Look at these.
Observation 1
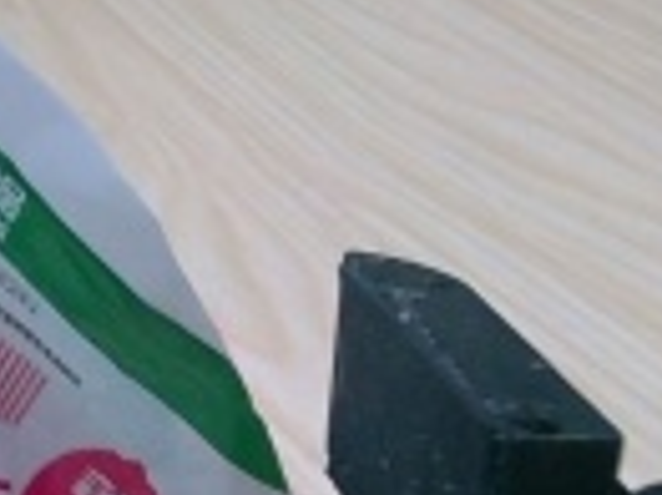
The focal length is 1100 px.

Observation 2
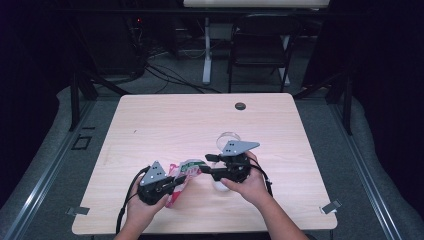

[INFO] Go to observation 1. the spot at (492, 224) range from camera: 13.7 inches
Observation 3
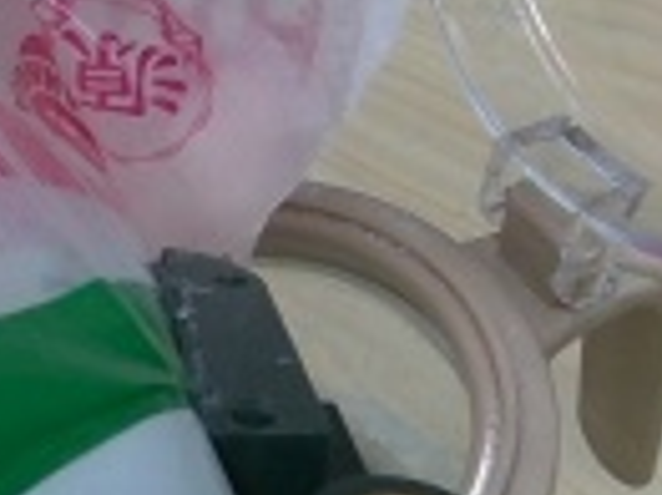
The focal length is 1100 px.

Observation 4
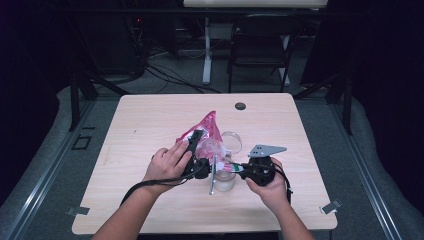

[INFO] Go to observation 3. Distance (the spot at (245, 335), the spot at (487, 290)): 2.4 inches
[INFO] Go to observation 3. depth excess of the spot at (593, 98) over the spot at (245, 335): 8.5 inches
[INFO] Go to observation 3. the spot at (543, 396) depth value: 5.6 inches
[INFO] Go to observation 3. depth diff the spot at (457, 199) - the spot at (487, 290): 5.4 inches
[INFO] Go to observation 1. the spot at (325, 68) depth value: 15.9 inches
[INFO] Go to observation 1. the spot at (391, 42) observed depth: 16.4 inches
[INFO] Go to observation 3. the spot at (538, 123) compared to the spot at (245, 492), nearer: the spot at (245, 492)
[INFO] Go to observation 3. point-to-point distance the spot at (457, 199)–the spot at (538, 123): 5.4 inches
